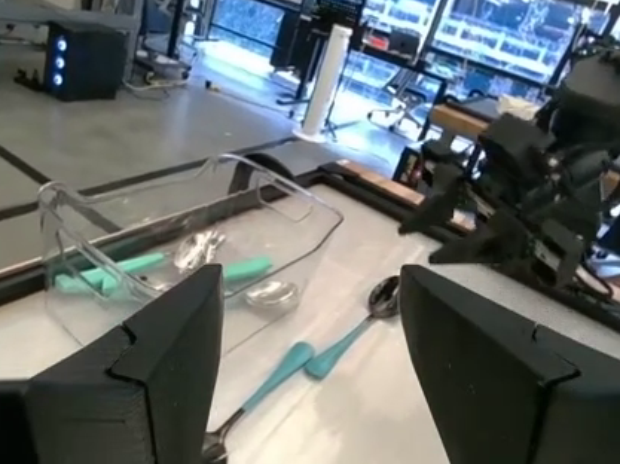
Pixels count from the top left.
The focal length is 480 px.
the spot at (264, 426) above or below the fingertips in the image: below
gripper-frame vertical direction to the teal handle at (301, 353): down
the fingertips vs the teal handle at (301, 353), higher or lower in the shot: higher
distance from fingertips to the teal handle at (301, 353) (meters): 0.36
